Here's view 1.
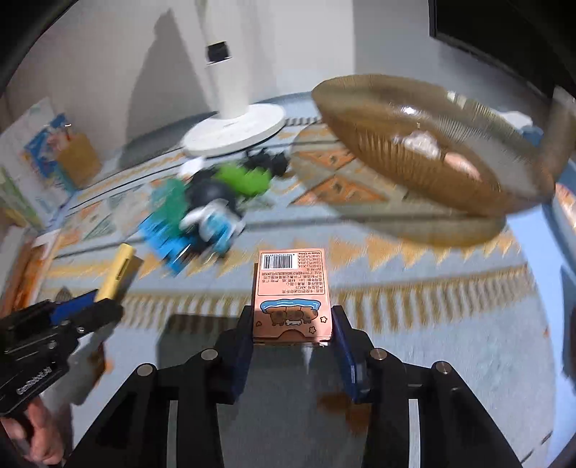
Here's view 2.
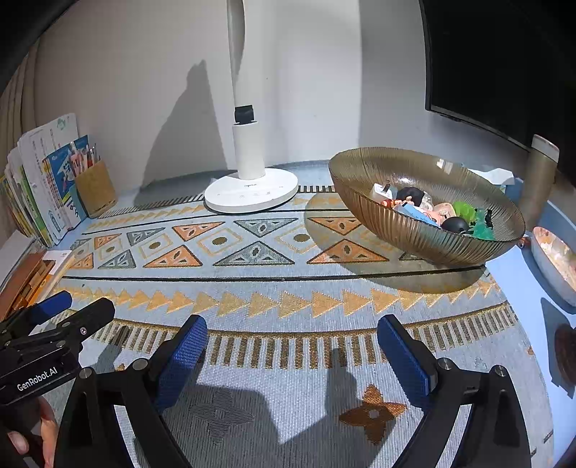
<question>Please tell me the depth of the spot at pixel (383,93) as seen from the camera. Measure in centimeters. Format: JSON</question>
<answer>{"estimate_cm": 31.6}</answer>
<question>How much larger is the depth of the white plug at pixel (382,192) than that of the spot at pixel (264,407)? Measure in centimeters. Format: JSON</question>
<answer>{"estimate_cm": 14.8}</answer>
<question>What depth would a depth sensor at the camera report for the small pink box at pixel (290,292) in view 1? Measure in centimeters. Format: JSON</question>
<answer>{"estimate_cm": 11.7}</answer>
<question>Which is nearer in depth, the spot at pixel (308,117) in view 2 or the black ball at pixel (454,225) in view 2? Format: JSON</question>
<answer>{"estimate": "black ball at pixel (454,225) in view 2"}</answer>
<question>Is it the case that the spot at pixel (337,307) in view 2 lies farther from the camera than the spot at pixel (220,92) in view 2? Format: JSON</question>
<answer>{"estimate": false}</answer>
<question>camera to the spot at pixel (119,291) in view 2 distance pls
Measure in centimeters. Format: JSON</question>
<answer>{"estimate_cm": 20.0}</answer>
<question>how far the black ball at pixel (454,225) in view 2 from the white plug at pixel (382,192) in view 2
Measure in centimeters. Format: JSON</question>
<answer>{"estimate_cm": 10.4}</answer>
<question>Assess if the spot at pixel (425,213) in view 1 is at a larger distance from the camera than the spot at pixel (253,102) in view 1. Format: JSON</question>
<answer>{"estimate": false}</answer>
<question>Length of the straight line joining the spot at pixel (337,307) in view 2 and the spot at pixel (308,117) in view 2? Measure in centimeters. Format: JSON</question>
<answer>{"estimate_cm": 35.8}</answer>
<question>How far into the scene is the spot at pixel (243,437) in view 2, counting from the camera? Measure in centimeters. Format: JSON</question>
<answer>{"estimate_cm": 10.1}</answer>
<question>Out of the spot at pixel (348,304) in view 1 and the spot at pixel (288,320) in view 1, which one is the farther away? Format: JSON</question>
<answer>{"estimate": "spot at pixel (348,304) in view 1"}</answer>
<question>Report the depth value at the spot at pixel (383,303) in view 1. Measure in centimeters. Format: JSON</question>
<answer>{"estimate_cm": 12.8}</answer>
